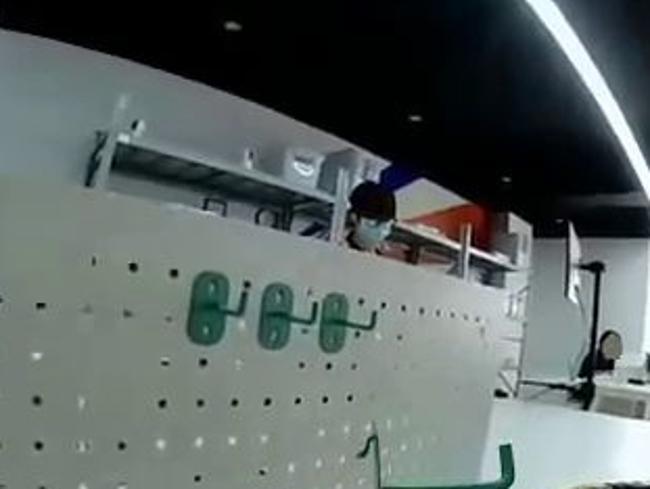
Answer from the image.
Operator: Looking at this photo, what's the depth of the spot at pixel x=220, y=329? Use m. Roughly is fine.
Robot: 0.3 m
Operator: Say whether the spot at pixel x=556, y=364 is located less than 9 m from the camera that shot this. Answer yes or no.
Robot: yes
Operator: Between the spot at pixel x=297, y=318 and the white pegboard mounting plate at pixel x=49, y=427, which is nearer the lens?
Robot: the white pegboard mounting plate at pixel x=49, y=427
